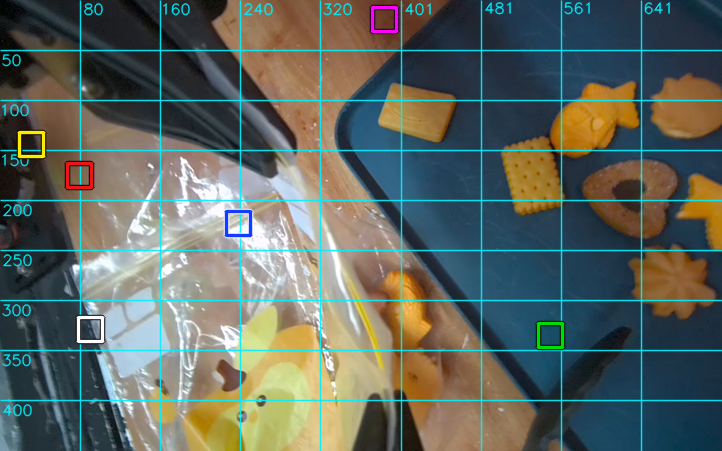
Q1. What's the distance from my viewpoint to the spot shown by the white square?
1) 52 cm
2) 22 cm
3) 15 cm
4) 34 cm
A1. 4

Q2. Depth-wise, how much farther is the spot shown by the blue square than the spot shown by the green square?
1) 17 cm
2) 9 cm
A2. 2

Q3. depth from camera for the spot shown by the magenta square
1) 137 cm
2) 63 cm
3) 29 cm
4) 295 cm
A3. 3

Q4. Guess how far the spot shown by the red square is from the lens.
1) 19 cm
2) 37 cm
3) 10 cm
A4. 2

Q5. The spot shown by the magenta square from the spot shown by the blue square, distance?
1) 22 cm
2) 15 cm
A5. 1

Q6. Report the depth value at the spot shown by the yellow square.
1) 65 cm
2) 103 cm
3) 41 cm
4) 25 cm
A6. 3

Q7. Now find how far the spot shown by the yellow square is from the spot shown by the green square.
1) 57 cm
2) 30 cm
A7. 1

